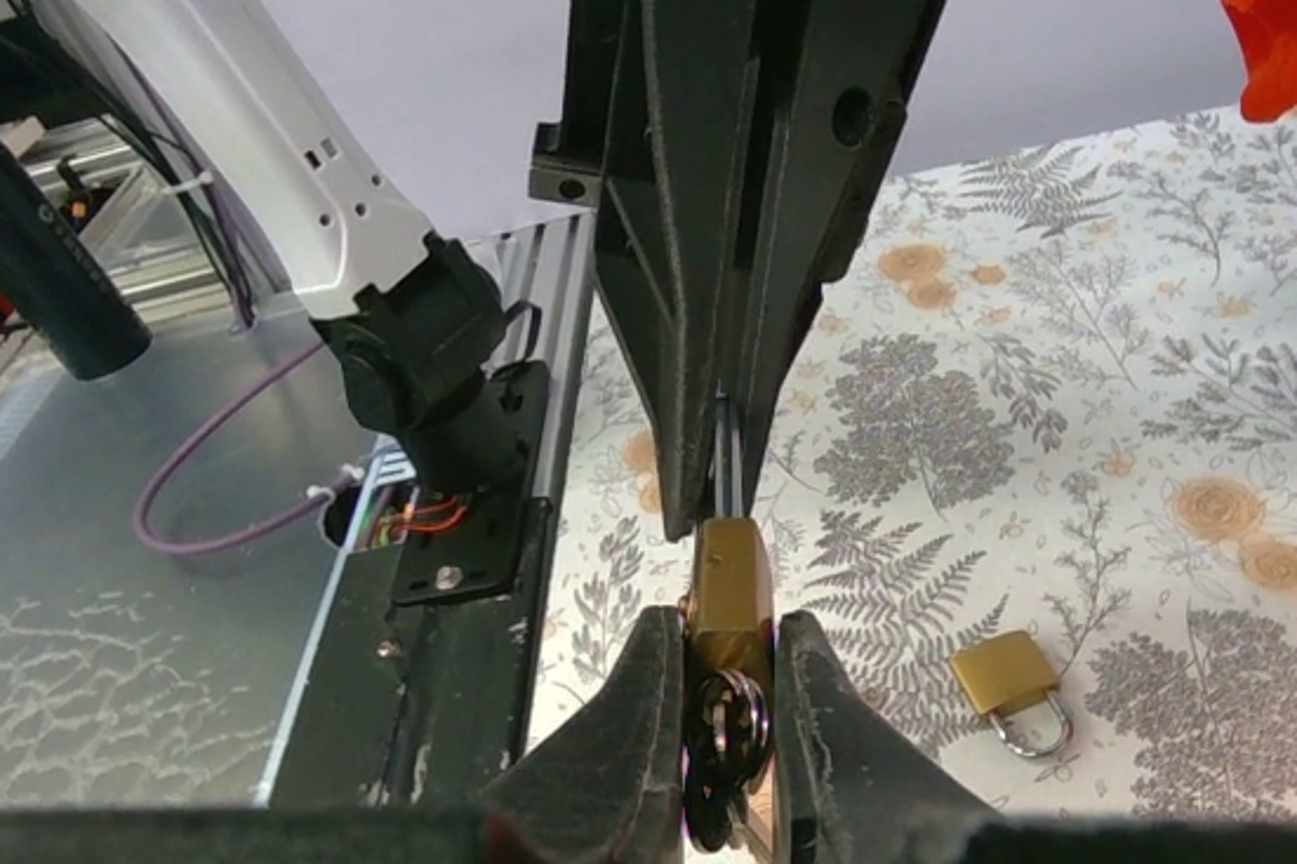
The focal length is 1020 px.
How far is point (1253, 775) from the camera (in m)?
0.387
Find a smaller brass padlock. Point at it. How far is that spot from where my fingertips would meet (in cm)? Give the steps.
Where the fingertips would meet: pixel (736, 629), depth: about 14.9 cm
Smaller brass padlock: pixel (1006, 674), depth: about 42.9 cm
Forward = object depth - fingertip depth = 42.9 - 14.9 = 28.0 cm
Right of the fingertips: about 11.2 cm
Down from the fingertips: about 5.4 cm
Total distance = sqrt(forward^2 + right^2 + down^2) = sqrt(28.0^2 + 11.2^2 + 5.4^2) = 30.6 cm
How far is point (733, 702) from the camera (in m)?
0.121
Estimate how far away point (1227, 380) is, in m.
0.536
